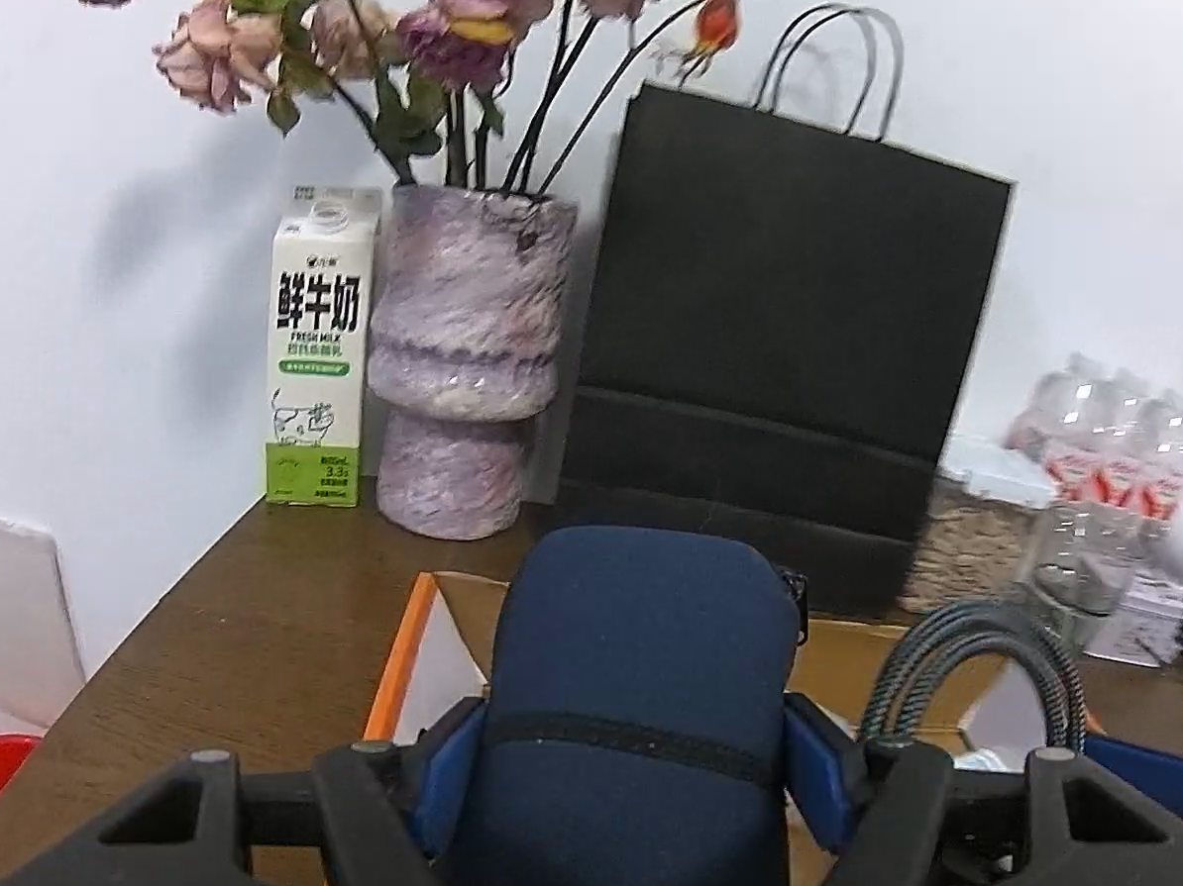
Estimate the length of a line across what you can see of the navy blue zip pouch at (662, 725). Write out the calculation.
Actual size: about 6.0 cm
Opposite edges: (470, 715), (785, 733)
Apparent size = sqrt((785 - 470)^2 + (733 - 715)^2) = 316 px
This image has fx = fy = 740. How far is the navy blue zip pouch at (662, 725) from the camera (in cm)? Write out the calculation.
Depth = focal length * actual size / apparent size = 740 * 6.0 / 316 = 14.1 cm
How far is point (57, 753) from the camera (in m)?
0.260
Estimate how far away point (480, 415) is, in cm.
46.9
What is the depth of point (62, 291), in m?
0.541
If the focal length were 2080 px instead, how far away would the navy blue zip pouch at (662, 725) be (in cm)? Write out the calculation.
Depth = focal length * actual size / apparent size = 2080 * 6.0 / 316 = 39.5 cm
